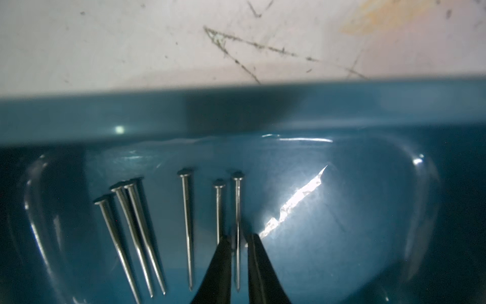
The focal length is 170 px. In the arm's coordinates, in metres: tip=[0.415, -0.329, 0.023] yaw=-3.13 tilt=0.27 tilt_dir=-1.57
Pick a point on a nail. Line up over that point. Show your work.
Nail: pixel (130, 187)
Where the gripper would land: (240, 240)
Gap right in the image ≈ -0.056 m
Gap up in the image ≈ 0.034 m
Image right, in the arm's axes = (cos(yaw), sin(yaw)) = (cos(-3.13), sin(-3.13)) = (-1.000, -0.012)
Image up, in the arm's axes = (-sin(yaw), cos(yaw)) = (0.012, -1.000)
Move = gap right × image right + gap up × image up = -0.056 × (-1.000, -0.012) + 0.034 × (0.012, -1.000) = (0.056, -0.033) m
New position = tip + move = (0.415, -0.329) + (0.056, -0.033) = (0.471, -0.362) m
Length of the move = √(0.056² + (-0.033)²) = 0.065 m
Already lined up (within 0.02 m)? 0.065 ≥ 0.02, so no
